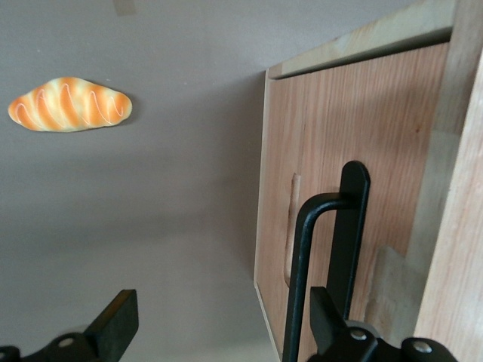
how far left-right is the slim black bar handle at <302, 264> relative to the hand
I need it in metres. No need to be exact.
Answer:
Close to 0.05 metres to the right.
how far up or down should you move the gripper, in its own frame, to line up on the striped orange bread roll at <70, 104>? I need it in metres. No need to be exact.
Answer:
It's 0.12 metres up in the gripper's frame.
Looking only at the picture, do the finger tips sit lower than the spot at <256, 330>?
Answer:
No.
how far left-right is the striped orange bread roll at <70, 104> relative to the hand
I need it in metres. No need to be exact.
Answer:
Close to 0.19 metres to the left.
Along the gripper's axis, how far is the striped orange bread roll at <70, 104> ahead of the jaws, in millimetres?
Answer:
202 millimetres more.
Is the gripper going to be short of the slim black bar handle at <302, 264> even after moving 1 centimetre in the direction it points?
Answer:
Yes.
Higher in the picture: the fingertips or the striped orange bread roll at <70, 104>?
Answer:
The striped orange bread roll at <70, 104> is higher in the picture.
